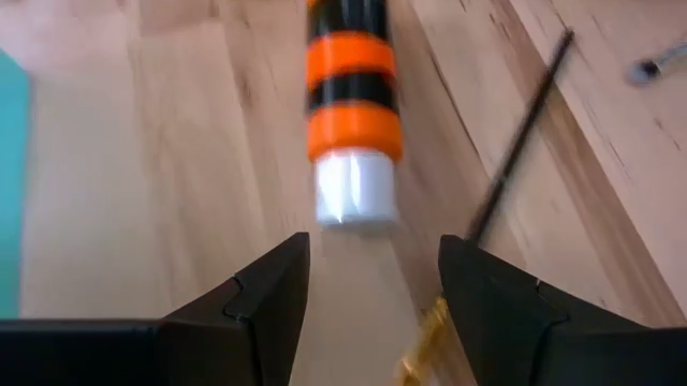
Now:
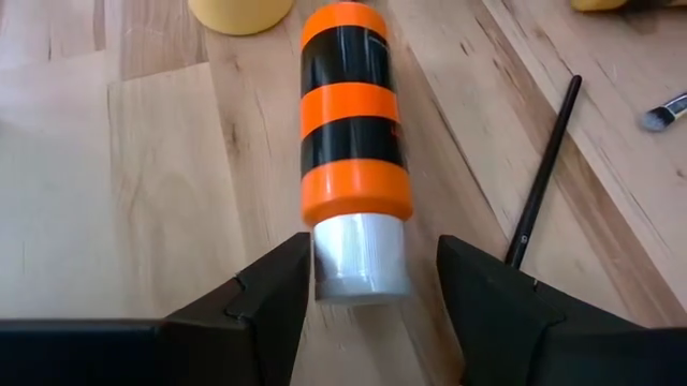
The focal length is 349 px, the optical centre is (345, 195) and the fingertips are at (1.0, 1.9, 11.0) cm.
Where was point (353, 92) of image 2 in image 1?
[352, 41]
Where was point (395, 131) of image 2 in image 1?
[389, 79]
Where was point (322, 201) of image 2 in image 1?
[324, 141]
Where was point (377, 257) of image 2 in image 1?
[370, 188]
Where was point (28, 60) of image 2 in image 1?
[56, 17]
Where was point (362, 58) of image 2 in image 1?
[361, 9]
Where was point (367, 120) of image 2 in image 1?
[364, 68]
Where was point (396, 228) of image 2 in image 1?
[387, 165]
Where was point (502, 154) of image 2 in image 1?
[492, 104]
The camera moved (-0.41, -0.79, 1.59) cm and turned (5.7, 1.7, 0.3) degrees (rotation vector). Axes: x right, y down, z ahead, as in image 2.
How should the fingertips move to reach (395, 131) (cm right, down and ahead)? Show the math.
In image 1: (389, 79)
Lens distortion: small
Corrected for the turn = (389, 79) rotated by (-5.7, -1.7, -0.3) degrees = (377, 117)
Shift in x = 377 - 395 = -18 px
Pixels from centre = 377 - 345 = 32 px
Depth = (focal length * move right - pixels from centre * move ahead) / shift = (349 * (-0.41) - 32 * 1.59) / (-18) = (-143.09 - 50.88) / (-18) = -193.97 / (-18) = 10.8 cm
Right of the camera = (x - centre x) * depth / focal length = (395 - 345) * 10.8 / 349 = 1.5 cm
Down from the camera = (y - centre y) * depth / focal length = (131 - 195) * 10.8 / 349 = -2.0 cm
From the fingertips = (right, down, depth) - fingertips = (1.5, -2.0, 10.8) - (1.0, 1.9, 11.0) = (0.5, -3.9, -0.2) cm
Would closing now pinch that exact spot? no
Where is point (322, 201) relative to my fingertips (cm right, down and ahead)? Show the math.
In image 1: (324, 141)
Lens distortion: small
Corrected for the turn = (324, 141) rotated by (-5.7, -1.7, -0.3) degrees = (314, 176)
Shift in y = 176 - 201 = -25 px
Pixels from centre = 176 - 195 = -19 px
Depth = (focal length * move down - pixels from centre * move ahead) / shift = (349 * (-0.79) - (-19) * 1.59) / (-25) = (-275.71 - (-30.21)) / (-25) = -245.5 / (-25) = 9.8 cm
Right of the camera = (x - centre x) * depth / focal length = (322 - 345) * 9.8 / 349 = -0.6 cm
Down from the camera = (y - centre y) * depth / focal length = (201 - 195) * 9.8 / 349 = 0.2 cm
From the fingertips = (right, down, depth) - fingertips = (-0.6, 0.2, 9.8) - (1.0, 1.9, 11.0) = (-1.6, -1.7, -1.2) cm
Would closing now pinch that exact spot? no
